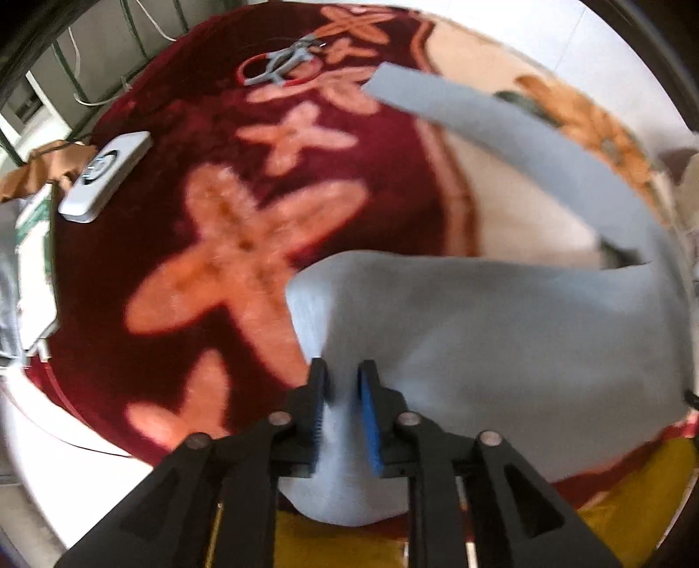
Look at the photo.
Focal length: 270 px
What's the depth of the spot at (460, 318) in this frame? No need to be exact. 5 inches
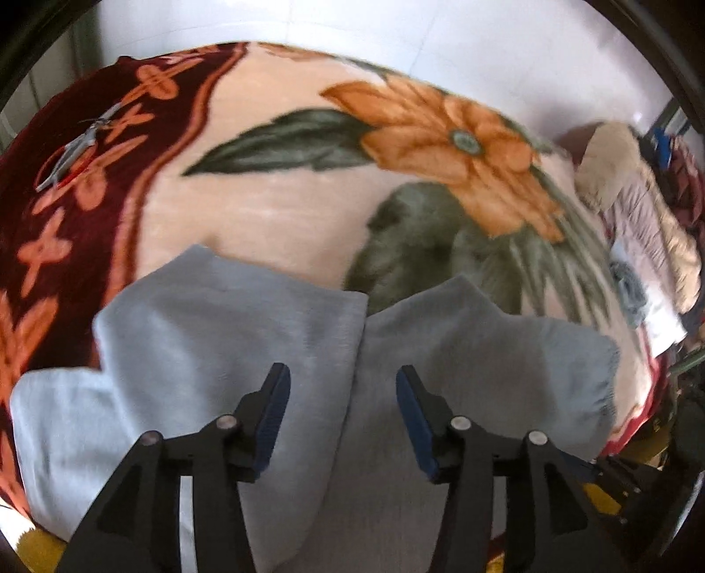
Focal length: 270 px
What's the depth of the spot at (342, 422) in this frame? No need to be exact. 6 inches
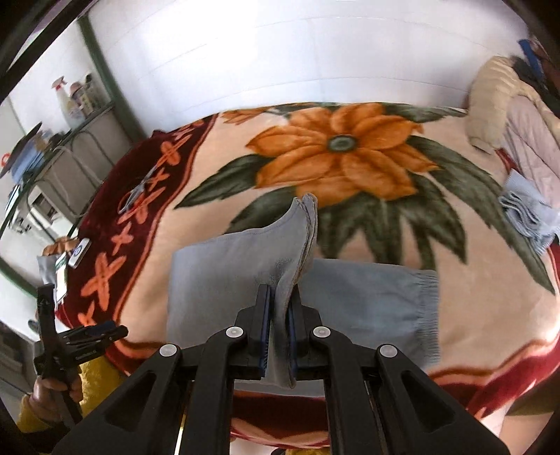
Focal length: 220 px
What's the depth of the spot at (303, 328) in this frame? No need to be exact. 3 inches
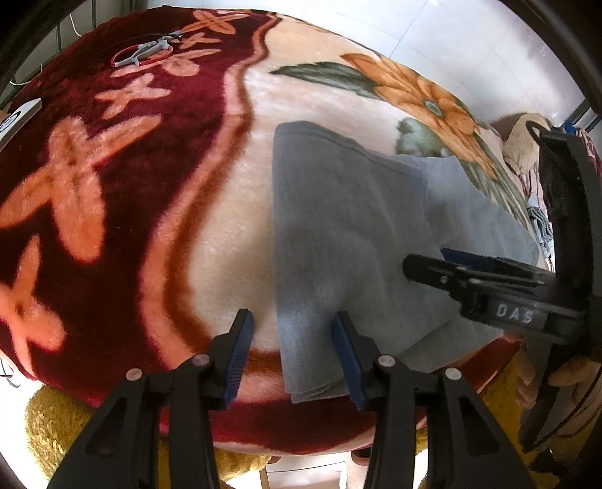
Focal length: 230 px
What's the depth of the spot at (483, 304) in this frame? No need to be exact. 3 inches
